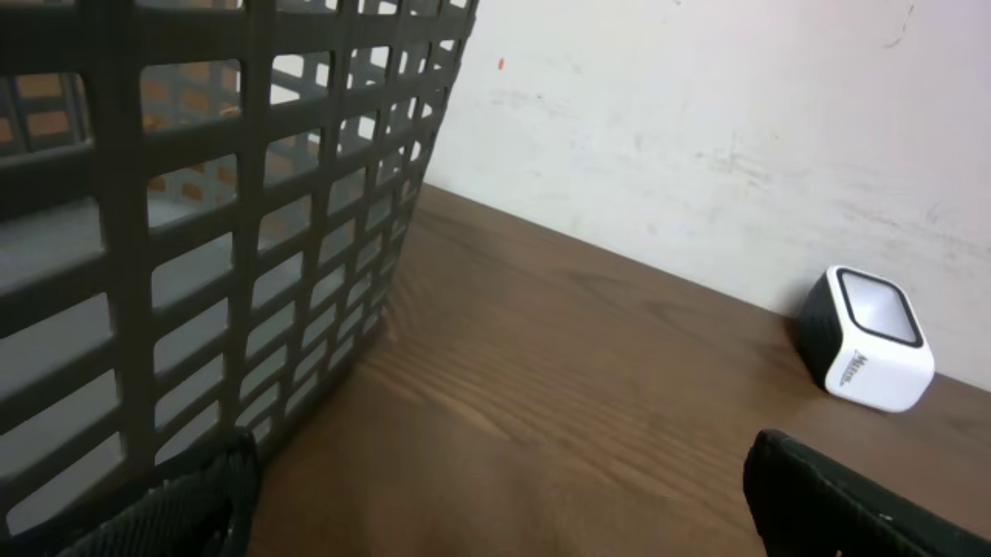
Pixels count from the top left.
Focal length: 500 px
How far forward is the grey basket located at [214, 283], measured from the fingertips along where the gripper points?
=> 5.9 centimeters
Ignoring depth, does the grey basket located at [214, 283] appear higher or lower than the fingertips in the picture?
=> higher
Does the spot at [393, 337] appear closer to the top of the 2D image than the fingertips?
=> yes
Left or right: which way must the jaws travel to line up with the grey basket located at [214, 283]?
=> left
